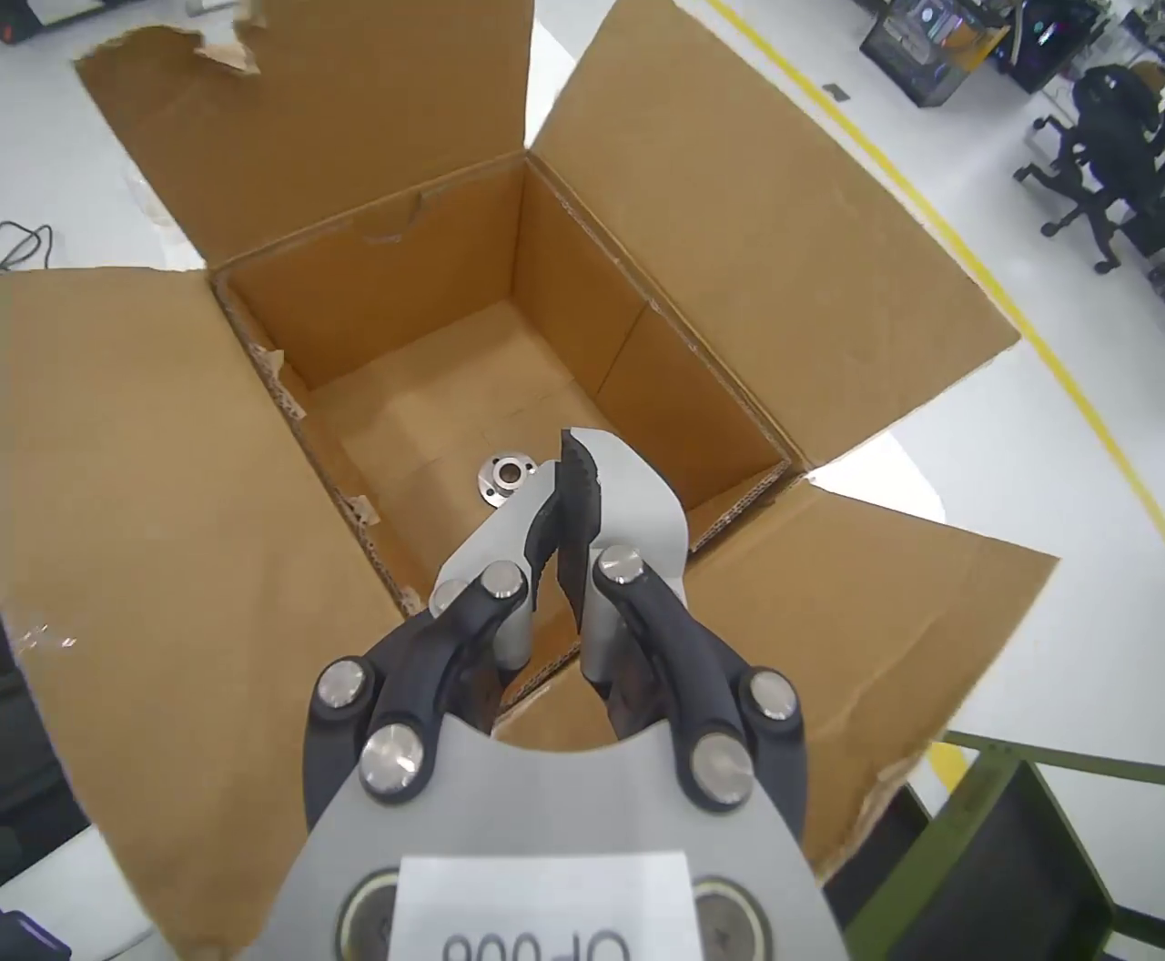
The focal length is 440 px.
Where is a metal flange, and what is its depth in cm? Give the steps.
Pixel: (502, 474)
Opposite edges: (480, 495), (522, 454)
Size in the image = √((522 - 480)² + (495 - 454)²) = 59 px
True size ≈ 5.2 cm
Depth = focal length × true size / size in the image = 440 × 5.2 / 59 = 38.8 cm
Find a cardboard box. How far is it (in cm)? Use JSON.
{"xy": [582, 273], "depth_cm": 33.5}
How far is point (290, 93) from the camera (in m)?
0.193
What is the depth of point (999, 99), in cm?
216.5
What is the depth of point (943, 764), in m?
1.018
